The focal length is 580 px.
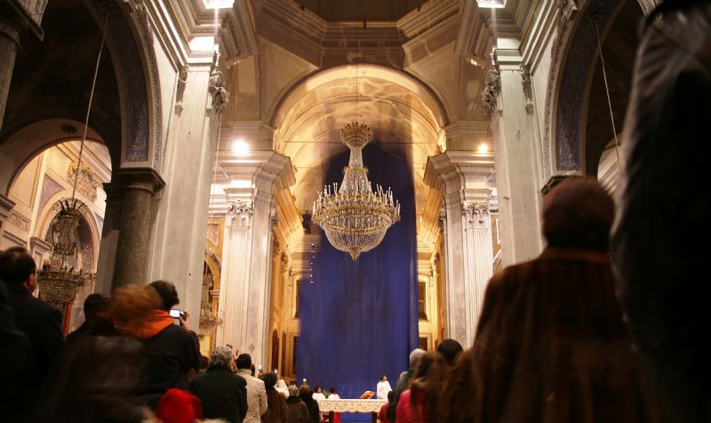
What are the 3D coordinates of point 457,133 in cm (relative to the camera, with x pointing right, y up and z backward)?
(238, 182, -1352)

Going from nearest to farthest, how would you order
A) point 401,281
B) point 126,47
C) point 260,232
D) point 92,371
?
point 92,371
point 126,47
point 260,232
point 401,281

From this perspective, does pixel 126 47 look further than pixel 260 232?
No

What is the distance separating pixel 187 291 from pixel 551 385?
6238 millimetres

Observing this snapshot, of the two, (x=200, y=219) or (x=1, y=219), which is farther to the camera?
(x=1, y=219)

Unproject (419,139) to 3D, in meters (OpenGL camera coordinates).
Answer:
(1.95, 2.19, -17.48)

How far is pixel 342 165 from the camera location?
17.7m

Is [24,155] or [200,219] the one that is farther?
[24,155]

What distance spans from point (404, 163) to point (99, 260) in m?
11.4

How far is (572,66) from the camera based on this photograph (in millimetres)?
6582

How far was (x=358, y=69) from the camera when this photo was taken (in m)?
14.3

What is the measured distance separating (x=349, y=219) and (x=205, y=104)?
5629 millimetres

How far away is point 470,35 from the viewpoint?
8648mm

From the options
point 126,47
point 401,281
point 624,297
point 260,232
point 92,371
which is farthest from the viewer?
point 401,281

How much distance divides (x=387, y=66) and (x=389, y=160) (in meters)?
4.08

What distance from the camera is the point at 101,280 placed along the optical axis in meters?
6.71

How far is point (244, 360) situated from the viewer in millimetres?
4754

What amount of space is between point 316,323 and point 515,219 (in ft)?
34.3

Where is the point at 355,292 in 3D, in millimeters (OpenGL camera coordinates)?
(13, -2390, -16969)

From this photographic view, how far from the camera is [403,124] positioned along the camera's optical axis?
1730 cm

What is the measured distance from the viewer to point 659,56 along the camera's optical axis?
2.31 feet

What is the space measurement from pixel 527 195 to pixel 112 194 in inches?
200

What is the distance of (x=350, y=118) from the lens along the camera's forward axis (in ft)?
58.3
